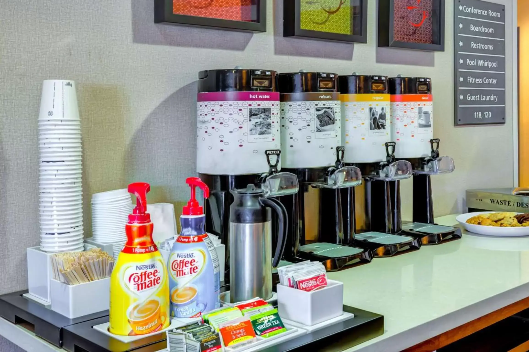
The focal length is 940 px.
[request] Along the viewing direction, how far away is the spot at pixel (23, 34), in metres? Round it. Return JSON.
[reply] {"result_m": 2.3}
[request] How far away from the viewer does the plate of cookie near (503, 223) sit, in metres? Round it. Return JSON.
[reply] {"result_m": 3.2}
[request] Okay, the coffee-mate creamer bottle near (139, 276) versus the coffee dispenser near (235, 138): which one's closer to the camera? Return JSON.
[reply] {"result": "coffee-mate creamer bottle"}
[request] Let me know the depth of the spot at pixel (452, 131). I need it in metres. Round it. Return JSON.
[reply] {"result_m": 3.6}
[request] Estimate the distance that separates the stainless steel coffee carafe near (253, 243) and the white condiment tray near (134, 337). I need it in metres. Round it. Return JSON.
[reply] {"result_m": 0.4}
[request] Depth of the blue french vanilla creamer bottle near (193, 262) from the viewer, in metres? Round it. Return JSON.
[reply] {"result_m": 2.1}
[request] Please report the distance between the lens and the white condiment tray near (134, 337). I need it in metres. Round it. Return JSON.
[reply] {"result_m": 2.0}
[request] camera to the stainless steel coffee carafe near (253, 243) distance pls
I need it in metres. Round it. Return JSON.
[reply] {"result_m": 2.2}
